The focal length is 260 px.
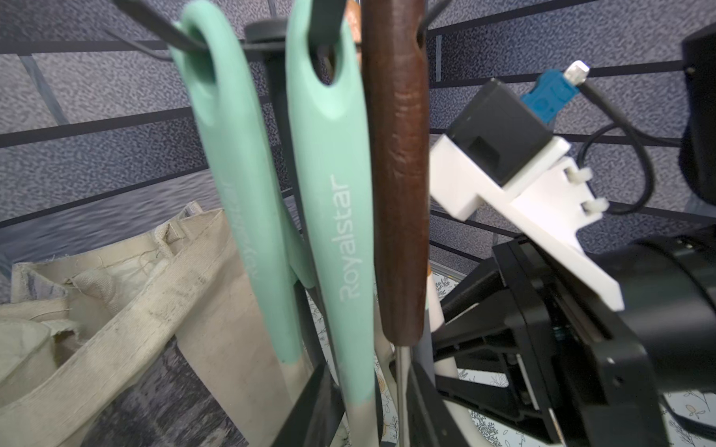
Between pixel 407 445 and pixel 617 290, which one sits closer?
pixel 407 445

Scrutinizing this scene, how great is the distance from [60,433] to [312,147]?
196mm

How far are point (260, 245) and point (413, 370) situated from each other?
59 millimetres

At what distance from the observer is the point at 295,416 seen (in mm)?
70

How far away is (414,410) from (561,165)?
0.337 feet

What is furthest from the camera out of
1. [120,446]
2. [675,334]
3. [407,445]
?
[120,446]

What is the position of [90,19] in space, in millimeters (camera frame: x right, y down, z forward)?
(-329, -235, 336)

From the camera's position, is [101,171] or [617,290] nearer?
[617,290]

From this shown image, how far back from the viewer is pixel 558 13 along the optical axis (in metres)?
0.363

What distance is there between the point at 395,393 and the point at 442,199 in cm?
11.2

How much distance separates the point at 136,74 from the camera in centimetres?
37.6

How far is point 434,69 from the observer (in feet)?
1.703

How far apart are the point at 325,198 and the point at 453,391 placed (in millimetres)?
128

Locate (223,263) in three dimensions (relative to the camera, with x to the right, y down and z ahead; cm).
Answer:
(-11.4, 3.2, 22.8)

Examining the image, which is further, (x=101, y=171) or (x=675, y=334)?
(x=101, y=171)

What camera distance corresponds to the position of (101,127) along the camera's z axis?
1.193ft

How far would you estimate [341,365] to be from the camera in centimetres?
8.6

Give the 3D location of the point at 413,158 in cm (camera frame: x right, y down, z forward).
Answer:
(1.6, -1.8, 7.7)

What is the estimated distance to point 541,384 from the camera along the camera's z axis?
0.354 feet

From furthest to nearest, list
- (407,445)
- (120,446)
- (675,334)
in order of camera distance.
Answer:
(120,446)
(675,334)
(407,445)

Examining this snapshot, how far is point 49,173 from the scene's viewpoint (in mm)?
340

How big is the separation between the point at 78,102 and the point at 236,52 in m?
0.442

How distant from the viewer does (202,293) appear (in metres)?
0.207
